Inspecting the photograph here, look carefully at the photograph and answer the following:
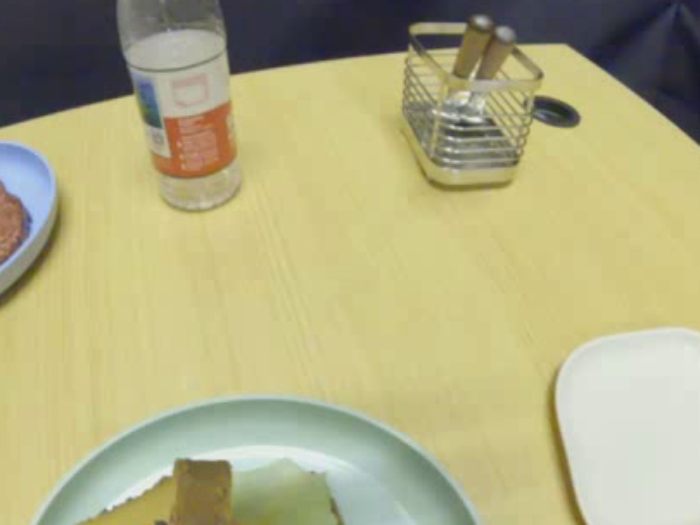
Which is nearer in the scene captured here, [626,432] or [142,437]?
[142,437]

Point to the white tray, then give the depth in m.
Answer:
(661, 439), 0.268 m

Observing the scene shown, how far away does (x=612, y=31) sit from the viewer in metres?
0.760

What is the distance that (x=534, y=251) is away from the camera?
1.234 feet

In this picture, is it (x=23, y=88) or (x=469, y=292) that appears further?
(x=23, y=88)

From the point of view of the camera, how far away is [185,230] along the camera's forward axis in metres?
0.376

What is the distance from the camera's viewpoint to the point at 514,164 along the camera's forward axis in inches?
16.02

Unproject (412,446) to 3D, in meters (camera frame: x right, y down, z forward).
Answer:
(0.033, 0.096, 0.246)

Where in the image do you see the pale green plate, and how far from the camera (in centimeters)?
[427, 520], 23.3 centimeters

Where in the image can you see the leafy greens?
(299, 508)

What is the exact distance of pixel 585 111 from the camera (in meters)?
0.522

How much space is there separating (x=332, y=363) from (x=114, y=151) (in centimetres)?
29.0

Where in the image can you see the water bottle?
[178,75]

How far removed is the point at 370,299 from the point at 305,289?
0.041 metres

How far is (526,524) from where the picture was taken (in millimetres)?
239

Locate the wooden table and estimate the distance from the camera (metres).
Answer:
[360, 280], 0.349 metres

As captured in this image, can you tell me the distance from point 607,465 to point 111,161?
44.0 cm

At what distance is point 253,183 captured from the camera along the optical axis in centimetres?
41.5

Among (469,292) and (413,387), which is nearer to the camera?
(413,387)

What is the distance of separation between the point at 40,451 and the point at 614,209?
0.447m

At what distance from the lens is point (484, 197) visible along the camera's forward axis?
1.363 feet

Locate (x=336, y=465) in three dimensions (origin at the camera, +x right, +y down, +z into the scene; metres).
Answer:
(-0.003, 0.111, 0.252)
